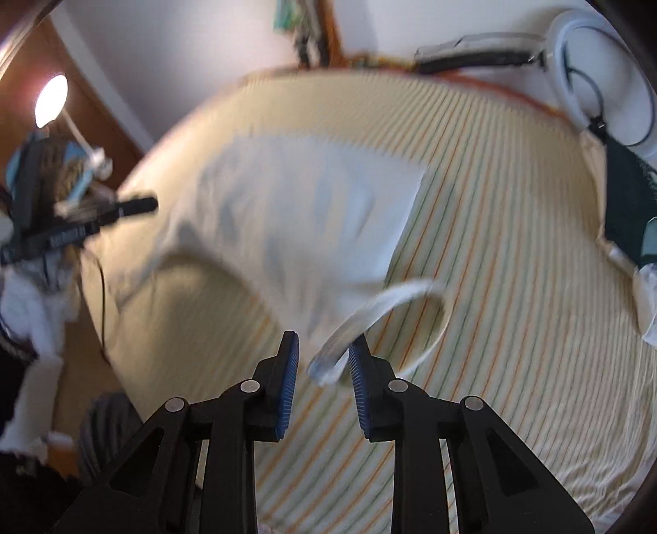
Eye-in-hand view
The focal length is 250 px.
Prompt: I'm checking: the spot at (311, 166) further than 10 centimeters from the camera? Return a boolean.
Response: true

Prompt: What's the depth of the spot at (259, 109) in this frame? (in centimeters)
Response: 34

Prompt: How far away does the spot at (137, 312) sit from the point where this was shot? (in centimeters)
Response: 22

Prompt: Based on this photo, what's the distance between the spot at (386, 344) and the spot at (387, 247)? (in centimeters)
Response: 7

